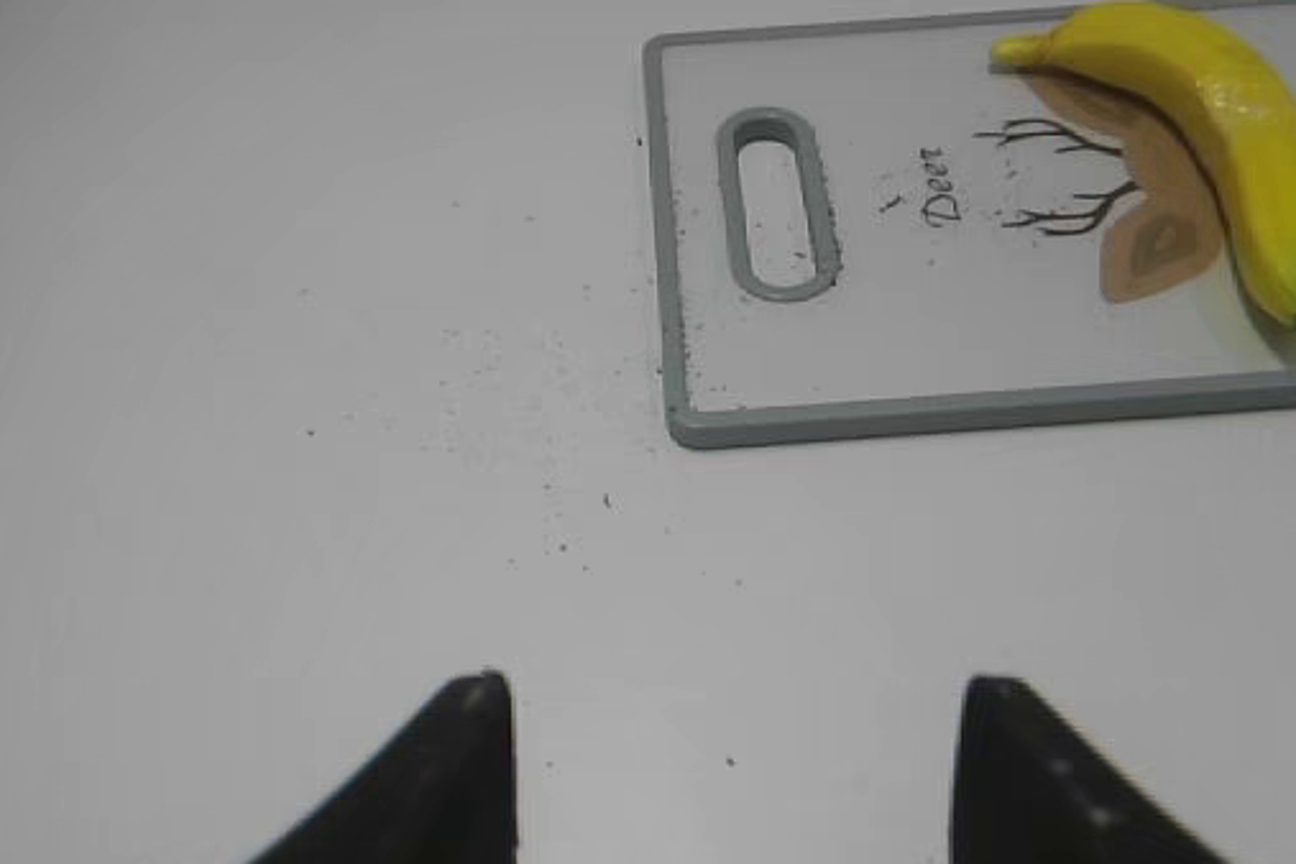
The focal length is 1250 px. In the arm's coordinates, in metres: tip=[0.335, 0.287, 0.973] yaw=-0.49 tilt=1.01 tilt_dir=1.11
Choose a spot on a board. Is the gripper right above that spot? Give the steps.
Board: pixel (911, 371)
Going straight down, the gripper lands: below the image
Offset right in the image ≈ 0.056 m
Offset up in the image ≈ 0.228 m
Image right, in the arm's axes = (cos(yaw), sin(yaw)) = (cos(-0.49), sin(-0.49)) = (0.882, -0.471)
Image up, in the arm's axes = (-sin(yaw), cos(yaw)) = (0.471, 0.882)
Move = offset right × image right + offset up × image up = 0.056 × (0.882, -0.471) + 0.228 × (0.471, 0.882) = (0.157, 0.175) m
Target = tip + move = (0.335, 0.287) + (0.157, 0.175) = (0.492, 0.462) m
Length of the move = √(0.157² + 0.175²) = 0.235 m
Lined up (within 0.02 m)? 0.235 ≥ 0.02, so no
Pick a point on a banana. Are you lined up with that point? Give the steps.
Banana: pixel (1218, 129)
Going straight down, the gripper lands: below the image
Offset right in the image ≈ 0.169 m
Offset up in the image ≈ 0.316 m
Image right, in the arm's axes = (cos(yaw), sin(yaw)) = (cos(-0.49), sin(-0.49)) = (0.882, -0.471)
Image up, in the arm's axes = (-sin(yaw), cos(yaw)) = (0.471, 0.882)
Move = offset right × image right + offset up × image up = 0.169 × (0.882, -0.471) + 0.316 × (0.471, 0.882) = (0.298, 0.199) m
Target = tip + move = (0.335, 0.287) + (0.298, 0.199) = (0.633, 0.486) m
Length of the move = √(0.298² + 0.199²) = 0.358 m
Lined up (within 0.02 m)? 0.358 ≥ 0.02, so no
